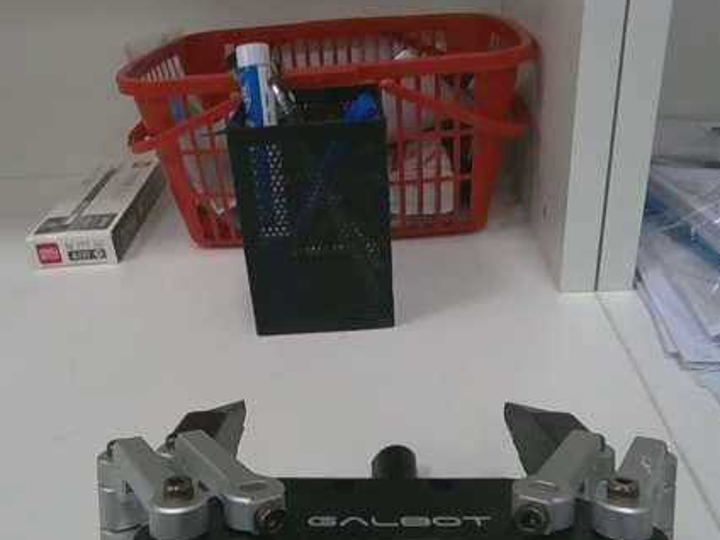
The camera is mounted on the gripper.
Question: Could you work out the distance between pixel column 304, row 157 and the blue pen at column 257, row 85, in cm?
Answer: I get 6.0 centimetres.

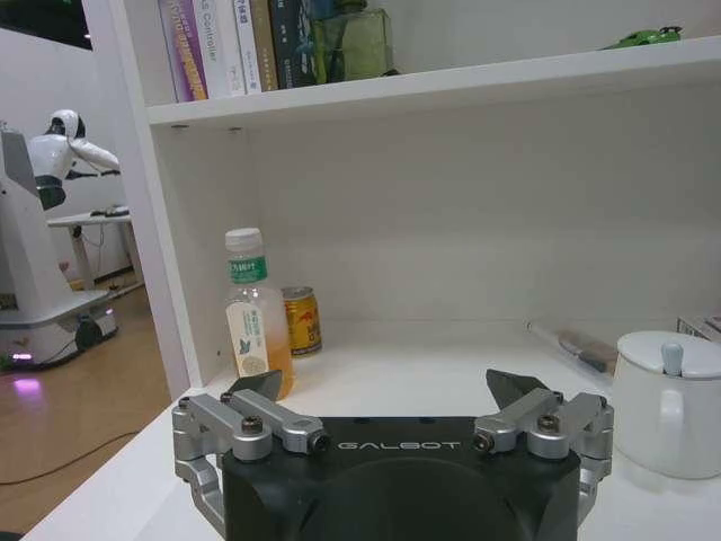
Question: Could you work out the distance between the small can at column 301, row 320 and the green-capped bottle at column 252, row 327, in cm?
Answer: I get 12.3 centimetres.

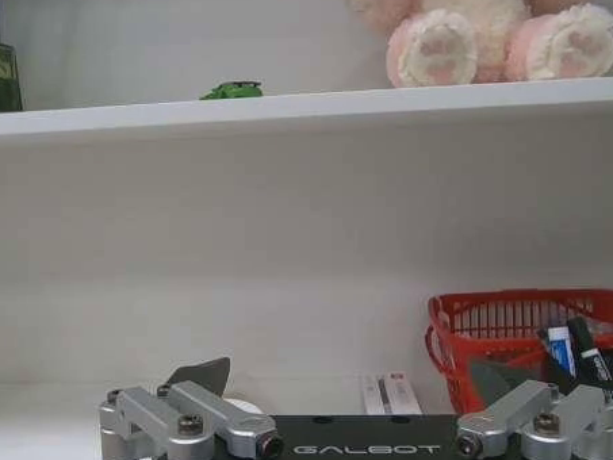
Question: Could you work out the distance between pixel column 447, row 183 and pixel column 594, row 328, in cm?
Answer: I get 25.0 centimetres.

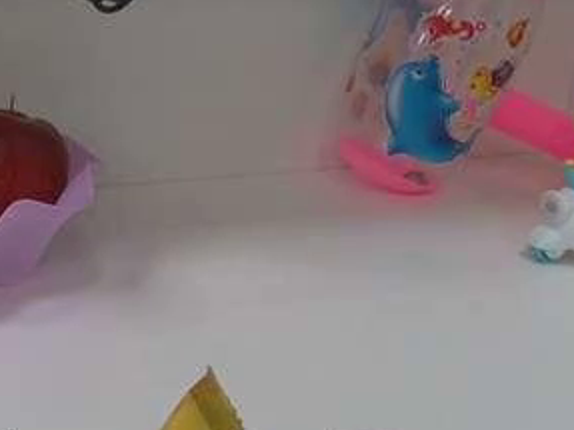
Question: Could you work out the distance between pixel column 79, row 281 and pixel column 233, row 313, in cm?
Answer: I get 8.9 centimetres.

